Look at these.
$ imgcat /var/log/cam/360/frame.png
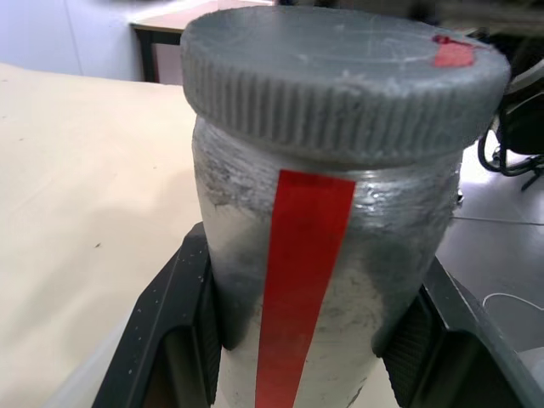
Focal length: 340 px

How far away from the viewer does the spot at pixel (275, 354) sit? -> 6.6 centimeters
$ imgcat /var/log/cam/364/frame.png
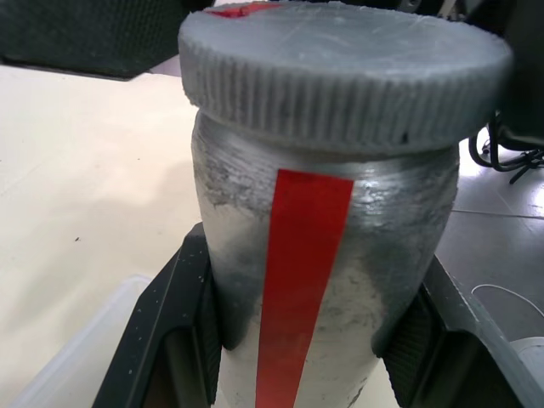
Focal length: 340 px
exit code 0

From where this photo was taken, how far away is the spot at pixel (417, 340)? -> 6.4 centimeters
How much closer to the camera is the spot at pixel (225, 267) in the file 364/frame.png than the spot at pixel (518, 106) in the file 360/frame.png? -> 17.8 centimeters
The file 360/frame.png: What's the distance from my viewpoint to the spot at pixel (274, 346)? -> 6.4 centimeters
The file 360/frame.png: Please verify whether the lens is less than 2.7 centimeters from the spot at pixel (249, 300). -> no
